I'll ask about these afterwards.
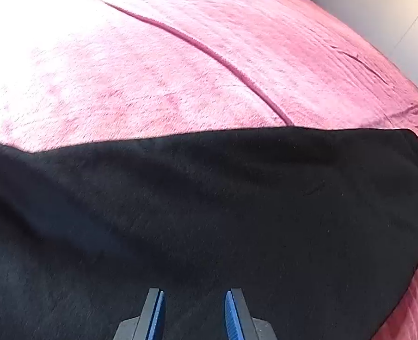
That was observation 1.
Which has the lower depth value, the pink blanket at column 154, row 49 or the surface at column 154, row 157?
The surface at column 154, row 157
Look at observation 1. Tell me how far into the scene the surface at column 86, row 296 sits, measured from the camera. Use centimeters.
About 12.3 cm
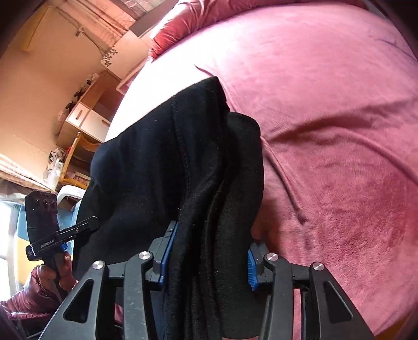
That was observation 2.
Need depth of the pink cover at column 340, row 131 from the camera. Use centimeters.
About 11.5 cm
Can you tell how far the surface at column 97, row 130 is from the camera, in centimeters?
About 125.1 cm
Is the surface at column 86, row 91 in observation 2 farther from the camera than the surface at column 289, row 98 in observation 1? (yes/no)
Yes
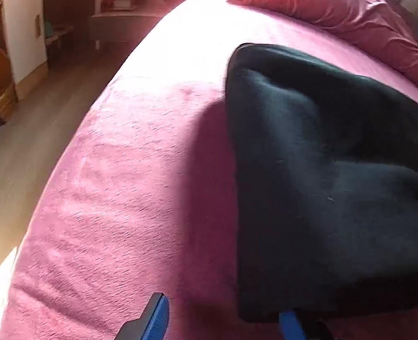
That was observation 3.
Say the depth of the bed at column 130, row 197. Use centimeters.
About 17.7 cm
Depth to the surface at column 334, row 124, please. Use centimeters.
About 18.4 cm
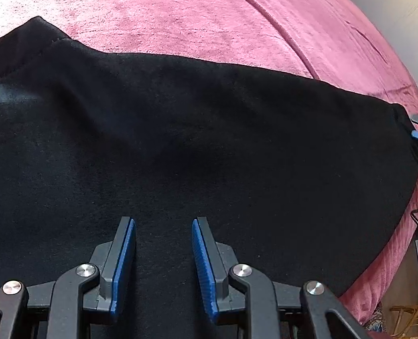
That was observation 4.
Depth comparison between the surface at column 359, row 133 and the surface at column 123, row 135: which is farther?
The surface at column 359, row 133
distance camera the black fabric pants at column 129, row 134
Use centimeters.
About 13.7 cm
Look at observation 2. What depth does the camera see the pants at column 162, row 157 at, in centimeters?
About 11.1 cm
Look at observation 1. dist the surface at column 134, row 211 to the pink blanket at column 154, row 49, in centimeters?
About 20.0 cm
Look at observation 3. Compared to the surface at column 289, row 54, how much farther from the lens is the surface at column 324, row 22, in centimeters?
About 57.4 cm
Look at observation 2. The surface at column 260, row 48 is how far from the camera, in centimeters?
About 23.1 cm
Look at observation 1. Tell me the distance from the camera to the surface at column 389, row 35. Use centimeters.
About 137.9 cm
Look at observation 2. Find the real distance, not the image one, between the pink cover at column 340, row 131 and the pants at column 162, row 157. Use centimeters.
About 16.9 cm
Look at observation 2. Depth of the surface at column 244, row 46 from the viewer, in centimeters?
About 26.5 cm
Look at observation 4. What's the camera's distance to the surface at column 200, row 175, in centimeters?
About 14.8 cm
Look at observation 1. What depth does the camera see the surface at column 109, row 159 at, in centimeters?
About 16.9 cm
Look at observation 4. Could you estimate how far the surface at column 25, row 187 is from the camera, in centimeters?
About 10.4 cm
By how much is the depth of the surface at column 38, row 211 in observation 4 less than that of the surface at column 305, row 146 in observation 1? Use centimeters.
14.2 cm
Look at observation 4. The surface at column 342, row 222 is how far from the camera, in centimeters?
About 18.1 cm
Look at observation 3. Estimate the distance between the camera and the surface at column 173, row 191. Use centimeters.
About 18.5 cm
